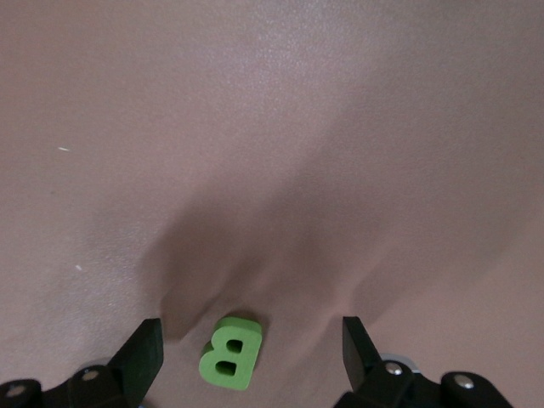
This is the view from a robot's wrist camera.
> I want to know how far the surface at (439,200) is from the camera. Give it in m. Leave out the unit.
0.150
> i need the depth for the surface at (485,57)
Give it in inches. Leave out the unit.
5.6
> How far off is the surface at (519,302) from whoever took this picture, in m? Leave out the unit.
0.160
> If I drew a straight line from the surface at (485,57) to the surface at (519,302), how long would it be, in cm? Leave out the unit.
11.7
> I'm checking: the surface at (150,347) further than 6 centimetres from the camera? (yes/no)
Yes
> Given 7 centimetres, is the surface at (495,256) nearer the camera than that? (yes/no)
No
